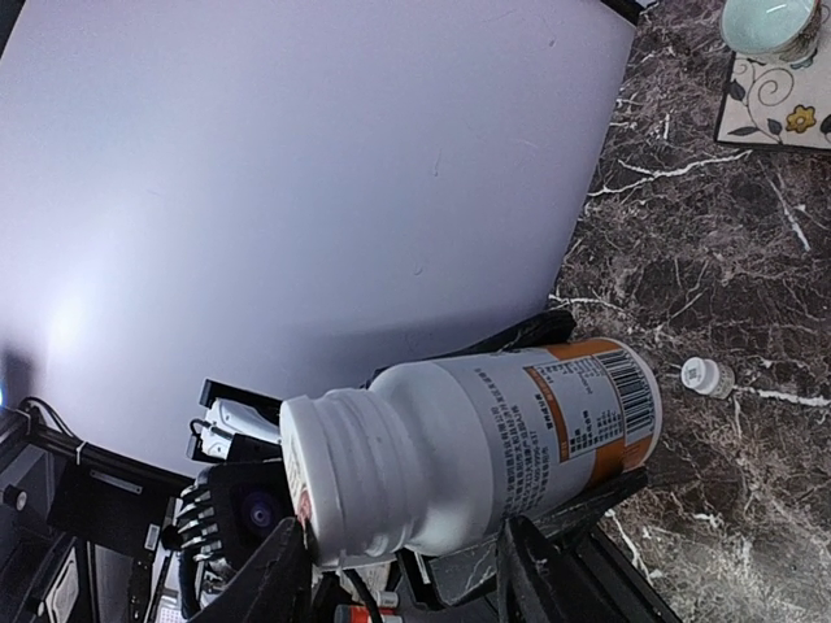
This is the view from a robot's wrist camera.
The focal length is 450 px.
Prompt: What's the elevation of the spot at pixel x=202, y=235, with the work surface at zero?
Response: 19.2 inches

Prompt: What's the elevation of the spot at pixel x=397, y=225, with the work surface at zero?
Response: 9.2 inches

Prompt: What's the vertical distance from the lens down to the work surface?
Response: 14.2 inches

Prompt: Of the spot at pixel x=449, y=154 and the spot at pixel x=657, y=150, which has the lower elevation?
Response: the spot at pixel x=657, y=150

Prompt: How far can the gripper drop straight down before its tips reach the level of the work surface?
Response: 12.5 inches

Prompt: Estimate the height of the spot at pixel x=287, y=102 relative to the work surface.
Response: 17.3 inches

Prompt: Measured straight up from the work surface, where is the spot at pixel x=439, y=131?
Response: 8.9 inches

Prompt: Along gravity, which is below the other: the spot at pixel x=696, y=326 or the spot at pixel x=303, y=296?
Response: the spot at pixel x=696, y=326

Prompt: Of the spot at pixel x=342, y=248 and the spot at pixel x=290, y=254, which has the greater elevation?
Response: the spot at pixel x=290, y=254

